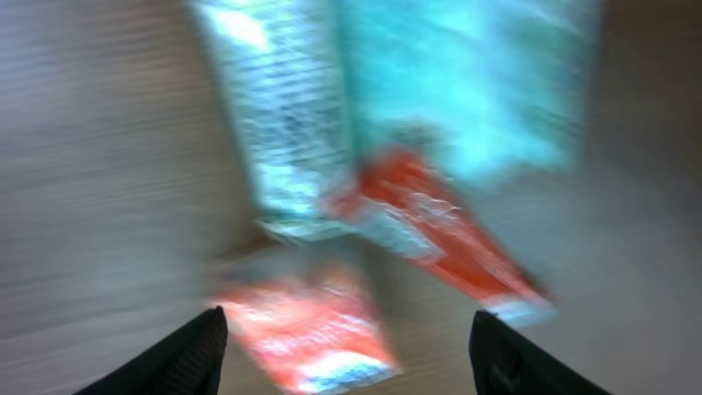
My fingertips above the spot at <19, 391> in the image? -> Yes.
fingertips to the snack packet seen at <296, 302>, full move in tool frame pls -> Left by 2.4 cm, down by 4.2 cm, forward by 5.8 cm.
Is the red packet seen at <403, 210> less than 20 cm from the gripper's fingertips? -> Yes.
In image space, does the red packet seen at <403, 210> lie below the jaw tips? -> No.
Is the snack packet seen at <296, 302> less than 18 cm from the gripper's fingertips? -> Yes.
